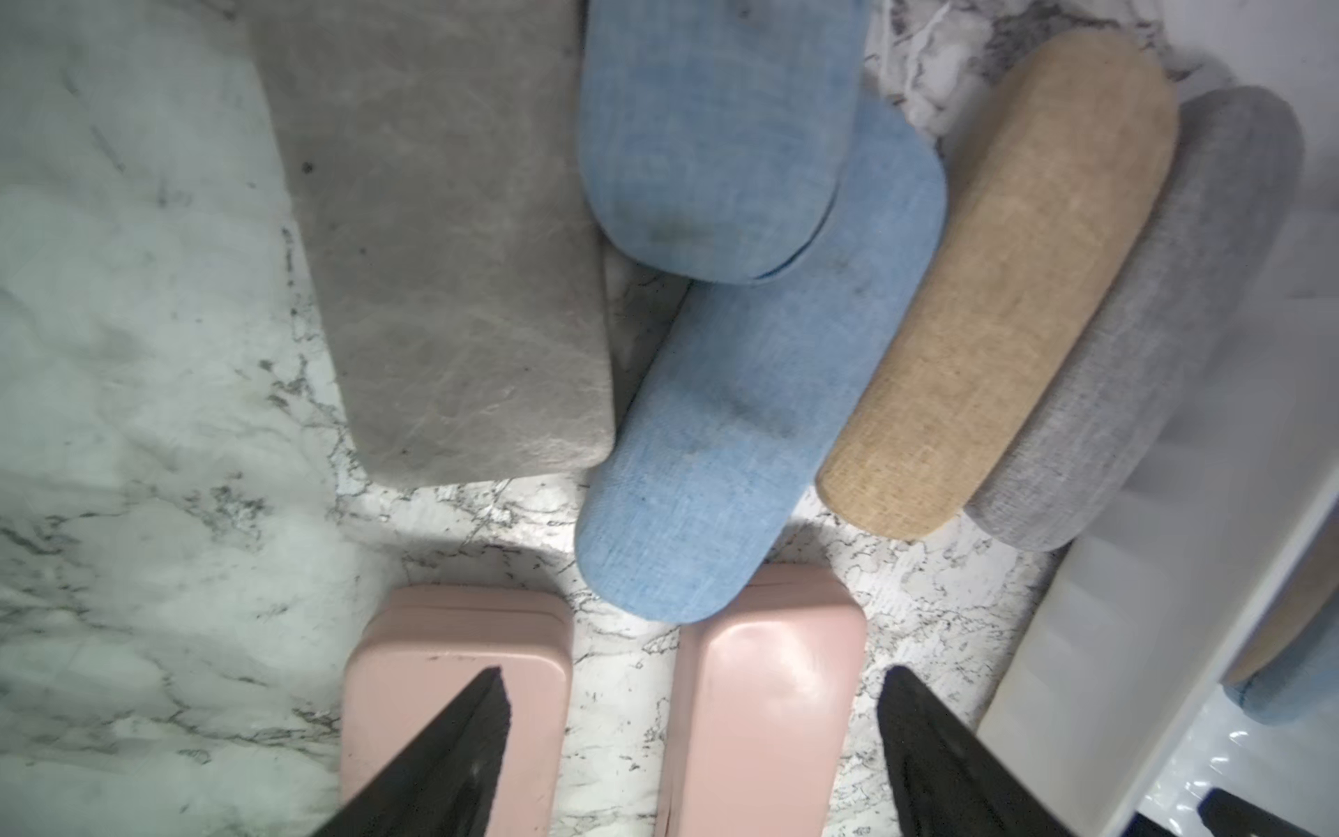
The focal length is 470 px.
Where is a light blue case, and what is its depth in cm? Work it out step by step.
Pixel: (769, 356)
Endpoints: (680, 313), (852, 409)
Size in pixels = √((852 − 680)² + (409 − 313)²) = 197 px
True size ≈ 5.7 cm
Distance from the camera = focal length × true size / size in pixels = 470 × 5.7 / 197 = 13.6 cm
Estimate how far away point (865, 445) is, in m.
0.153
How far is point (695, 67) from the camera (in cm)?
9.2
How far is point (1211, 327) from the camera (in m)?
0.156
